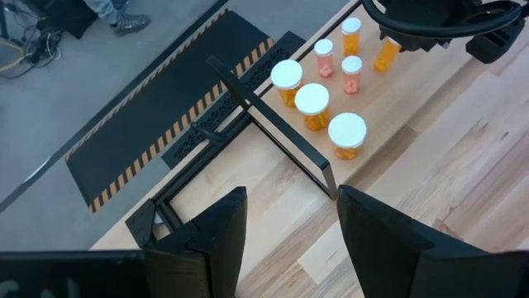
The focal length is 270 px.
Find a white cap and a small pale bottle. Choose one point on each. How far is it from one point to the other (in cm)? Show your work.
White cap: pixel (348, 127), depth ≈ 32.7 cm
Small pale bottle: pixel (312, 93), depth ≈ 35.6 cm
Difference in the image plane ≈ 6.1 cm
Depth difference = 35.6 - 32.7 = 2.9 cm
Distance = √(difference in the image plane² + depth difference²) = √(6.1² + 2.9²) = 6.8 cm
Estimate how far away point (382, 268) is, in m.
0.07
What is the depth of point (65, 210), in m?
1.61
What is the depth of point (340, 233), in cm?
39.4
